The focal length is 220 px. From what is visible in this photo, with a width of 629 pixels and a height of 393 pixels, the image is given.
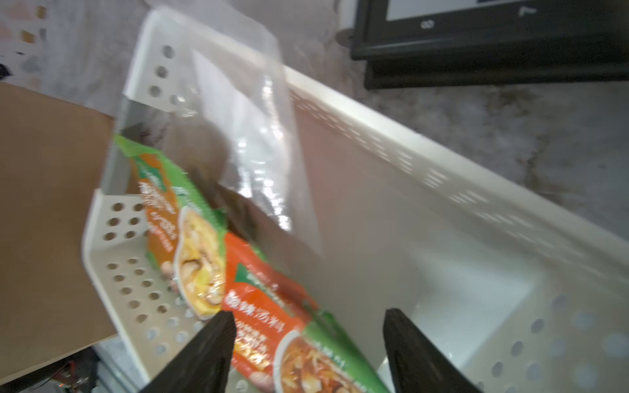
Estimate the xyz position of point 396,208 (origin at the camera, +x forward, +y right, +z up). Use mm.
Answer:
(153, 60, -9)

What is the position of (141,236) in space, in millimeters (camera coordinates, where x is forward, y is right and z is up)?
(221, -170, -39)

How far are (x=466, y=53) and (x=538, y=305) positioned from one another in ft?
0.43

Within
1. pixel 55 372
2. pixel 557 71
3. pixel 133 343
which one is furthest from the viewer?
pixel 55 372

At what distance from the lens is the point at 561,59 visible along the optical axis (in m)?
0.11

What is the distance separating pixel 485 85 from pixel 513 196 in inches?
4.04

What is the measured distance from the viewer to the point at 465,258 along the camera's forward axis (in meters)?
0.14

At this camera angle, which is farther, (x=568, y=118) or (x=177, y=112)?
(x=177, y=112)

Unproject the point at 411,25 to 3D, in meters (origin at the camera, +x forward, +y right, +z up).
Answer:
(0.116, 0.054, 0.084)

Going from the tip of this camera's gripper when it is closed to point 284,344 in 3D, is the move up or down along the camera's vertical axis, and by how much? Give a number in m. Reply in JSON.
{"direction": "down", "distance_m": 0.041}

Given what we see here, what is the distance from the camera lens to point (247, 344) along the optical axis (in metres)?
0.15

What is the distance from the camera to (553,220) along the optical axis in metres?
0.06

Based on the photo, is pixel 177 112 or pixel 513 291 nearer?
pixel 513 291

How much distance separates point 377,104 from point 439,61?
4.8 cm

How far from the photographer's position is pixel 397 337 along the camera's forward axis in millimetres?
81

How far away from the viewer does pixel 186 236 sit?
0.17 meters

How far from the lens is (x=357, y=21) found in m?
0.13

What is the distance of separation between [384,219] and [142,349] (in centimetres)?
19.6

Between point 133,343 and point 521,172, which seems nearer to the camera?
point 521,172

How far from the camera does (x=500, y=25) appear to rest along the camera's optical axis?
100 mm

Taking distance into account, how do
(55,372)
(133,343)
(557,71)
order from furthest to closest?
(55,372) > (133,343) > (557,71)

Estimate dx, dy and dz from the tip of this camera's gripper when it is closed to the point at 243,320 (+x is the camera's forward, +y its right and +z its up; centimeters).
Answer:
(5.3, -4.5, -2.8)

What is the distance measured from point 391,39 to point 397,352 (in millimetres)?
141

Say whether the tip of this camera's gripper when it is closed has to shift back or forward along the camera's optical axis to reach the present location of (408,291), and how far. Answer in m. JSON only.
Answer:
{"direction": "forward", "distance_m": 0.054}

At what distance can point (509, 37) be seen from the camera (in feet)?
0.33

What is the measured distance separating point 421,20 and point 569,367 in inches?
6.23

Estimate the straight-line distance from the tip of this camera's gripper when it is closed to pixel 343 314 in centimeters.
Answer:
8.6
